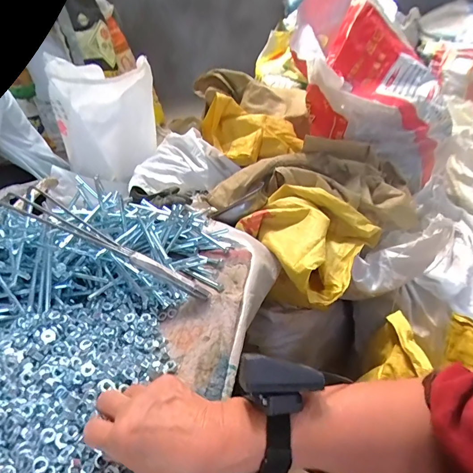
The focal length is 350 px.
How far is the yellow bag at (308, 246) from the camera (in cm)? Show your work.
Edges: (242, 218), (347, 288)
True size ≈ 22.4 cm
Size in the image = √((347 − 242)² + (288 − 218)²) = 126 px
Distance = focal length × true size / size in the image = 350 × 22.4 / 126 = 62.2 cm
